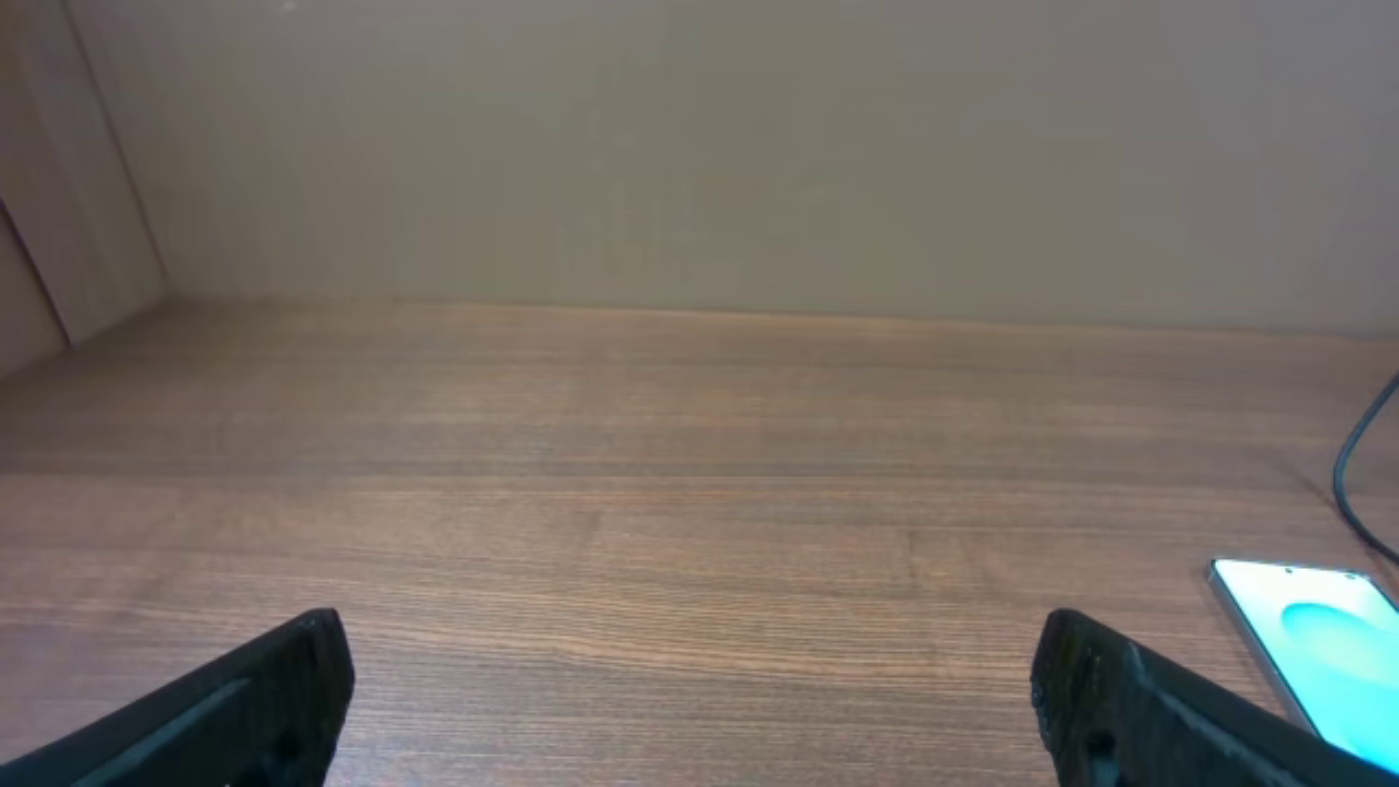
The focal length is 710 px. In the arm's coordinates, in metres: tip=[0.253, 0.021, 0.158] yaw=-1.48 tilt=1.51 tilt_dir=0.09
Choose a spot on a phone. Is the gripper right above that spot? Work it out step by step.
Phone: pixel (1314, 613)
Going straight down, the gripper lands: below the picture
Offset right in the picture ≈ 0.282 m
Offset up in the picture ≈ 0.161 m
Picture right, in the arm's axes = (cos(yaw), sin(yaw)) = (cos(-1.48), sin(-1.48)) = (0.091, -0.996)
Picture up, in the arm's axes = (-sin(yaw), cos(yaw)) = (0.996, 0.091)
Move = offset right × picture right + offset up × picture up = 0.282 × (0.091, -0.996) + 0.161 × (0.996, 0.091) = (0.186, -0.266) m
New position = tip + move = (0.253, 0.021) + (0.186, -0.266) = (0.439, -0.245) m
Length of the move = √(0.186² + (-0.266)²) = 0.325 m
Lined up (within 0.02 m)? 0.325 ≥ 0.02, so no
